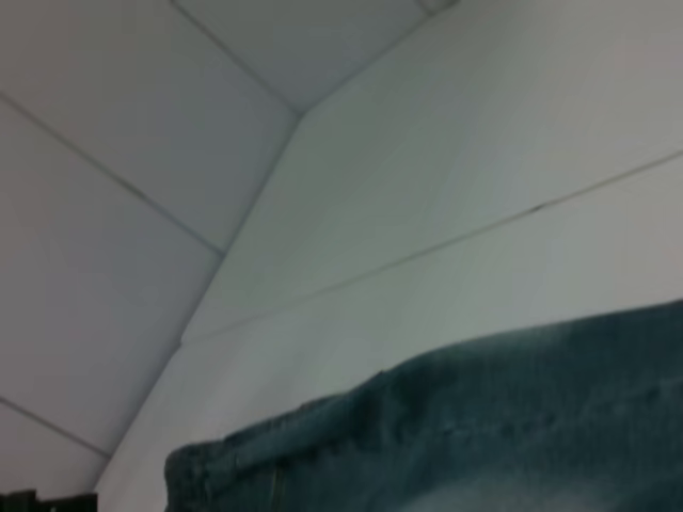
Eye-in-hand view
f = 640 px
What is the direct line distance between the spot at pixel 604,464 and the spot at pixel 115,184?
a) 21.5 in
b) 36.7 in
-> b
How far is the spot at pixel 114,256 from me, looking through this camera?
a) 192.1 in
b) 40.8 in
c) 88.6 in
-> b
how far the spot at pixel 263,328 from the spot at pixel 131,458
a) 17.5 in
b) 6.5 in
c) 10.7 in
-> c
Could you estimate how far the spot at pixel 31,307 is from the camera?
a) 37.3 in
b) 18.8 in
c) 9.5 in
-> a
